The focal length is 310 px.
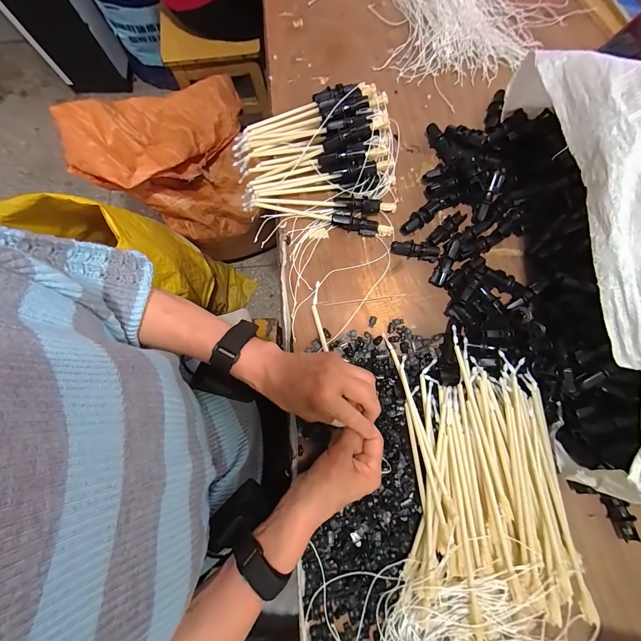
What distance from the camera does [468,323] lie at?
16.26 inches

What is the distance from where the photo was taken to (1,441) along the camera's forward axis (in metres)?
0.156

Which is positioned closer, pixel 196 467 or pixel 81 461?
pixel 81 461

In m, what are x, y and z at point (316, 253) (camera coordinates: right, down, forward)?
(-0.005, -0.096, 0.453)

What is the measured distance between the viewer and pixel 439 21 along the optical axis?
0.508 meters

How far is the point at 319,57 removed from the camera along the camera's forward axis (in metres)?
0.515

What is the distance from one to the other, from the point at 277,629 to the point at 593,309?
69.3 centimetres

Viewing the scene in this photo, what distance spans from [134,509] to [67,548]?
0.129ft

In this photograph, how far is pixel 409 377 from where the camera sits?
1.318ft

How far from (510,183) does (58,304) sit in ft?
1.782

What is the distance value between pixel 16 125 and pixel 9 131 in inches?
1.44

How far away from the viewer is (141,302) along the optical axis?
308 millimetres

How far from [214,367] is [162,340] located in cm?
6.3

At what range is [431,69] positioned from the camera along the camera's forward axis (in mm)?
503

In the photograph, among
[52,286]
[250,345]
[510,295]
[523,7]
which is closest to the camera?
[52,286]

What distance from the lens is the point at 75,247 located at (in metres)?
0.270

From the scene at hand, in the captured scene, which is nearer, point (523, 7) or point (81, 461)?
point (81, 461)

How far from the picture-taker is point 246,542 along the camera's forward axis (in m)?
0.298

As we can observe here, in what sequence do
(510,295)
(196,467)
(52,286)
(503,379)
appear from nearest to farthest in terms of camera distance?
1. (52,286)
2. (196,467)
3. (503,379)
4. (510,295)

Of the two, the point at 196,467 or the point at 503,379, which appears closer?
the point at 196,467

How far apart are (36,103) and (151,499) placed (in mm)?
1720

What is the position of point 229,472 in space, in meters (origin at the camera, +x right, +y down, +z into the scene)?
(-0.105, 0.177, 0.367)

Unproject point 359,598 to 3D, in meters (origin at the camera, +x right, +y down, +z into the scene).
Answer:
(0.046, 0.320, 0.356)
